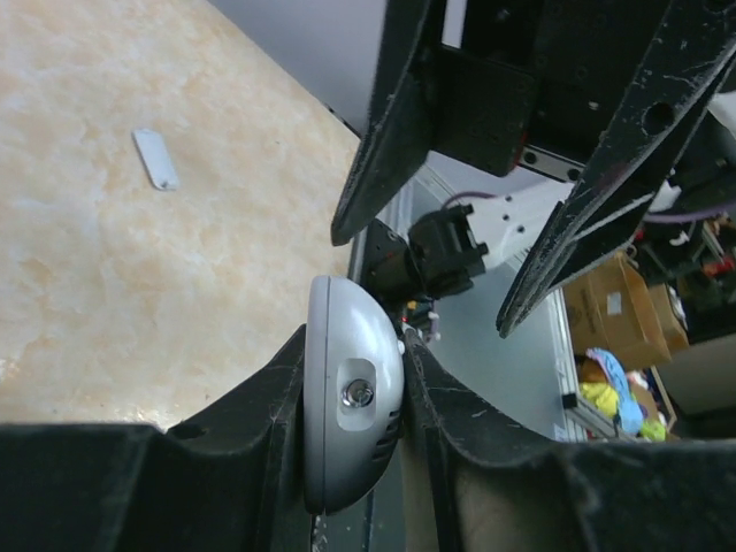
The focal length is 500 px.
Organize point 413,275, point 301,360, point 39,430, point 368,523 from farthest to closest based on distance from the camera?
point 413,275 → point 368,523 → point 301,360 → point 39,430

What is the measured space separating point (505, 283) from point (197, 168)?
60.8cm

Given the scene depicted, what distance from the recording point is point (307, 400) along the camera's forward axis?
91 millimetres

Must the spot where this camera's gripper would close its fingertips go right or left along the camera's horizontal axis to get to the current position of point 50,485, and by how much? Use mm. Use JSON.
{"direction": "left", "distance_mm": 16}

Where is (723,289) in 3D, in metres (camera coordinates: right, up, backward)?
(2.993, -0.111, -4.210)

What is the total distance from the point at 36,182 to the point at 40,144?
3.6 centimetres

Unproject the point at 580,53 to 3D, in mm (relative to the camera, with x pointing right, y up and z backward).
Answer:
(75, 78, -175)

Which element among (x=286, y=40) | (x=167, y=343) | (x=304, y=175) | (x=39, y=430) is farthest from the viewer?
(x=286, y=40)

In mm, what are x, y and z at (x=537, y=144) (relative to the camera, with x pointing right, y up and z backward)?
(73, 57, -216)

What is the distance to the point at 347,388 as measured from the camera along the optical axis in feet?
0.300

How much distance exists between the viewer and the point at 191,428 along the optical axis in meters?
0.075

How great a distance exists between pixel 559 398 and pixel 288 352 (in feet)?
2.863

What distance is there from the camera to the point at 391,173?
8.12 inches

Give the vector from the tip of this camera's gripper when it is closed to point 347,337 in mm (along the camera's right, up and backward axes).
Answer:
(0, 8, 57)

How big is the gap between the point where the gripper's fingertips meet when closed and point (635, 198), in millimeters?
115

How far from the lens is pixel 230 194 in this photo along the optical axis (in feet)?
1.670

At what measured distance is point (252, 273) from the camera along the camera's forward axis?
0.490 meters

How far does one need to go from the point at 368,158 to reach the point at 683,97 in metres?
0.101

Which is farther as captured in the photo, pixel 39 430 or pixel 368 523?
pixel 368 523

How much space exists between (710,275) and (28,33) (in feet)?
17.315

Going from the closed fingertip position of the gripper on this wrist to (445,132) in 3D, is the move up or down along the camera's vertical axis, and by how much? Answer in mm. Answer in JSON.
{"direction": "up", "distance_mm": 85}

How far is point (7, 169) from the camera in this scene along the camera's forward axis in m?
0.355

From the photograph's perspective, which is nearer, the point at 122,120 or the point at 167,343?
the point at 167,343

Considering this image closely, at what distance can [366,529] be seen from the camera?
0.465 meters

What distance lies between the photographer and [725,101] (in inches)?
13.59

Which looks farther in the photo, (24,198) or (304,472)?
(24,198)

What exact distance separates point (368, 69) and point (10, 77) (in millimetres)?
463
